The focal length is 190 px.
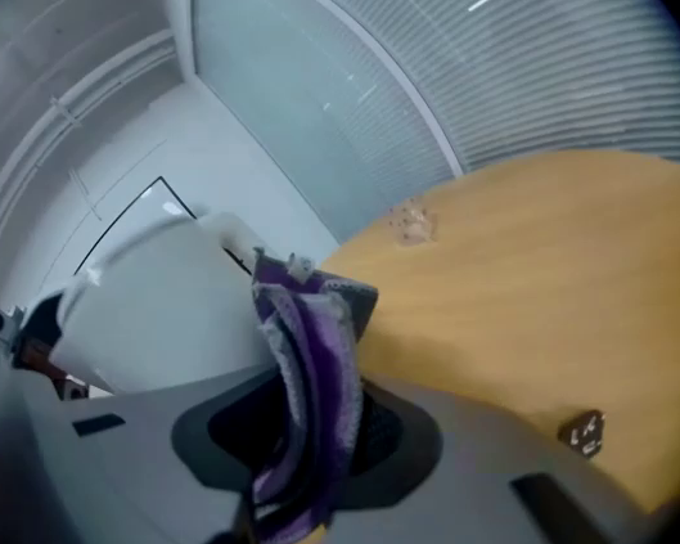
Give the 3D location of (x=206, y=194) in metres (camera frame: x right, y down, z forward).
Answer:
(-1.012, -0.597, 1.211)

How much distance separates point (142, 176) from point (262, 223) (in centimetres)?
113.8

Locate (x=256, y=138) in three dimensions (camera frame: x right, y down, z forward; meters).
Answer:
(-0.597, -1.004, 1.179)

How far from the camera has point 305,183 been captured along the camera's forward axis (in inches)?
49.32

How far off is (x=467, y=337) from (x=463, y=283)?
0.09m

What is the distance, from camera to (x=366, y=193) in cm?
95.0

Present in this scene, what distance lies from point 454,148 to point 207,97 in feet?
6.08

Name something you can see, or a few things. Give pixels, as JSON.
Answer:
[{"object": "kettle", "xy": [163, 313]}, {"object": "cloth", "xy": [315, 376]}]

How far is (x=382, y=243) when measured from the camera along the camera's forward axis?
502 mm

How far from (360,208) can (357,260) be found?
2.160ft

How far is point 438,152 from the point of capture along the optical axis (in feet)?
1.83

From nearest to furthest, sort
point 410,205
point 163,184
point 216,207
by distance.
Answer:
point 410,205 → point 163,184 → point 216,207

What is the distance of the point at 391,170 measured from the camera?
0.75 m

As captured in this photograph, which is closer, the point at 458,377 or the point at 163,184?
the point at 458,377

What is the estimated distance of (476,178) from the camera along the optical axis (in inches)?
18.08

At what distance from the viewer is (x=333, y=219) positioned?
4.532 feet

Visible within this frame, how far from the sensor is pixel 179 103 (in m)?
1.00

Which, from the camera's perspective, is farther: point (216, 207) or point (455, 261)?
point (216, 207)
